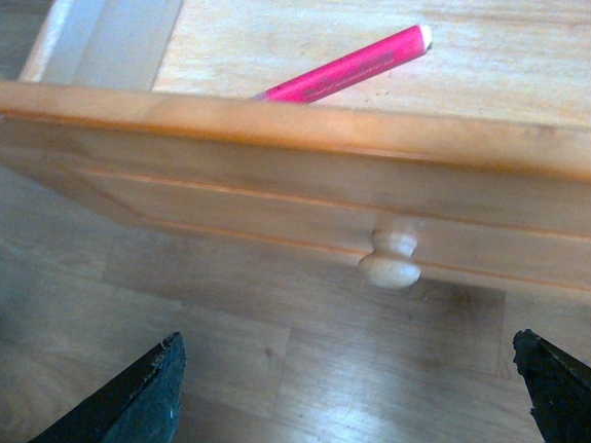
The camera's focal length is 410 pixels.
I'm about to grab the round pale knob at (389, 267). How wide is it? Report lengths in cm.
1.9 centimeters.
Which sits further from the lens, the pink marker at (407, 45) or the round pale knob at (389, 267)?
(A) the round pale knob (B) the pink marker
B
Can you estimate how far the round pale knob at (389, 267) is from the pink marker at (407, 45)?
(A) 8.3 centimeters (B) 4.9 centimeters (C) 14.3 centimeters
C
